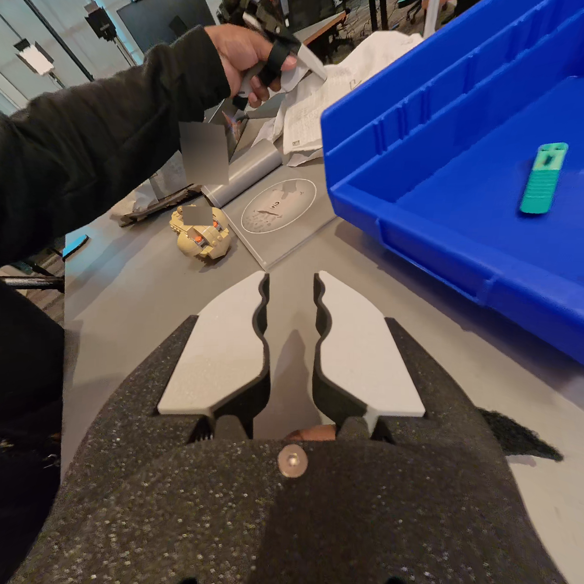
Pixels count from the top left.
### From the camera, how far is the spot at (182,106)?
0.369 meters

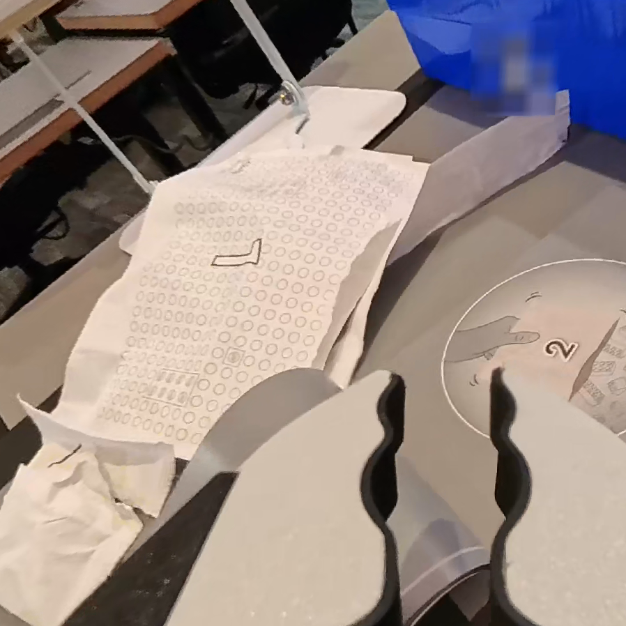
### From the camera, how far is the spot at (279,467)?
0.095 meters

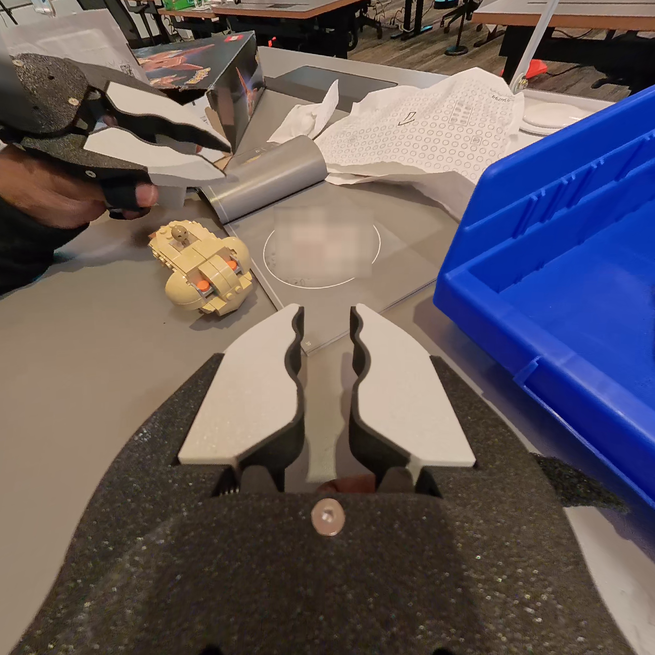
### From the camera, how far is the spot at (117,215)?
0.270 meters

